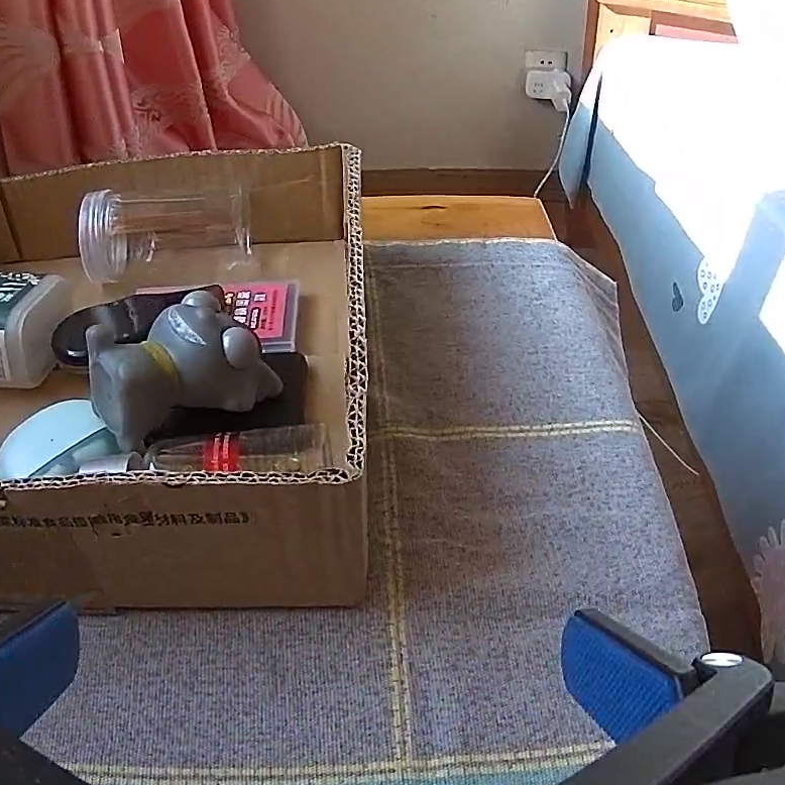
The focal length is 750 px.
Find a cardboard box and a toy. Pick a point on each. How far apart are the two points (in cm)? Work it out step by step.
Cardboard box: at (126, 538), depth ≈ 24.3 cm
Toy: at (199, 356), depth ≈ 28.8 cm
Gap across the image ≈ 6.7 cm
Depth gap = 28.8 - 24.3 = 4.5 cm
Total distance = sqrt(gap across the image^2 + depth gap^2) = sqrt(6.7^2 + 4.5^2) = 8.1 cm
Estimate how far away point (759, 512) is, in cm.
71.0
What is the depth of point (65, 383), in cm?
35.0
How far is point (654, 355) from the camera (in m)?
1.043
